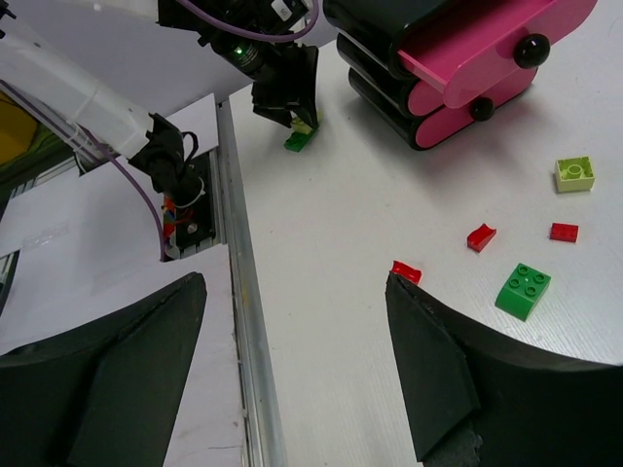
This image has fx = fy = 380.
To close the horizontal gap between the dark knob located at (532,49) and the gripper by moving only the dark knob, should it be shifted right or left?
left

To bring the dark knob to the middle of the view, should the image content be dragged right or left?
left

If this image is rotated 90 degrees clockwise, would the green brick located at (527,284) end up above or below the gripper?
below

